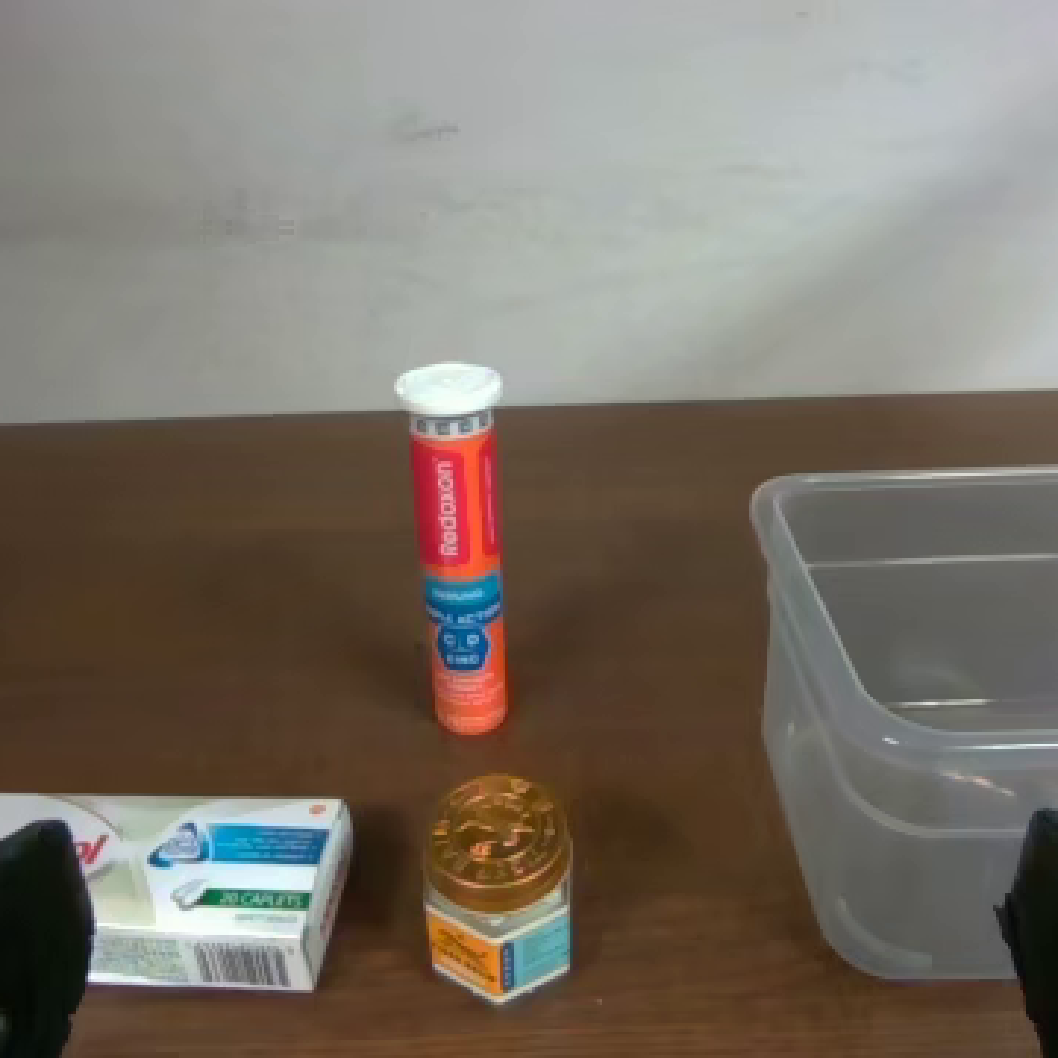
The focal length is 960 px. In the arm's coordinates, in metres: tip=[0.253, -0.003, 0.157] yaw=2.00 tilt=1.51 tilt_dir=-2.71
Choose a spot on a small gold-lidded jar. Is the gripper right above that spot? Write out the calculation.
Small gold-lidded jar: pixel (501, 880)
Where the gripper would land: below the picture
Offset right in the picture: about -0.015 m
Offset up in the picture: about 0.098 m
Picture right, in the arm's axes = (cos(yaw), sin(yaw)) = (cos(2.00), sin(2.00)) = (-0.416, 0.909)
Picture up, in the arm's axes = (-sin(yaw), cos(yaw)) = (-0.909, -0.416)
Move = offset right * picture right + offset up * picture up = -0.015 * (-0.416, 0.909) + 0.098 * (-0.909, -0.416) = (-0.083, -0.054) m
Goal = tip + move = (0.253, -0.003) + (-0.083, -0.054) = (0.170, -0.057) m
Distance to move = sqrt((-0.083)^2 + (-0.054)^2) = 0.099 m
Lined up (within 0.02 m)? 0.099 >= 0.02, so no
